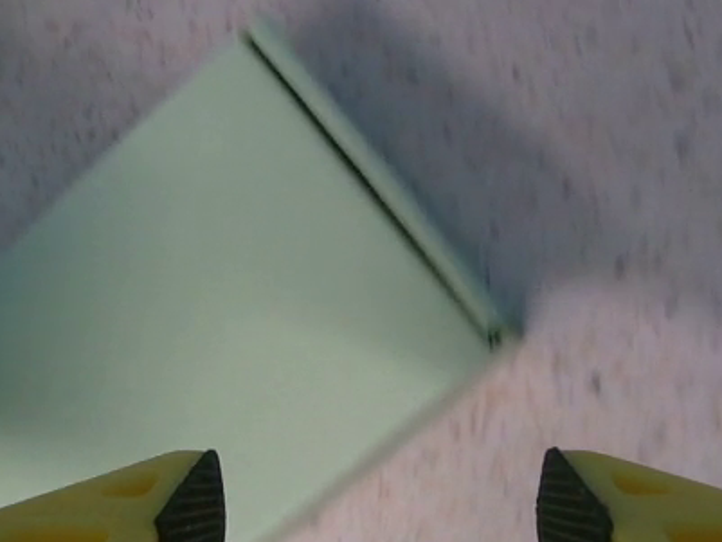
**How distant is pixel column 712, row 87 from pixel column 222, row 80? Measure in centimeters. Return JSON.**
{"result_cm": 12.9}

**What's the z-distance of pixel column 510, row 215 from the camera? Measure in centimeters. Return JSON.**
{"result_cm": 19.6}

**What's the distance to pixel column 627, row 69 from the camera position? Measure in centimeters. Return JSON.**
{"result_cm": 19.0}

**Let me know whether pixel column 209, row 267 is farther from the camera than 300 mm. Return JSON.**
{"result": false}

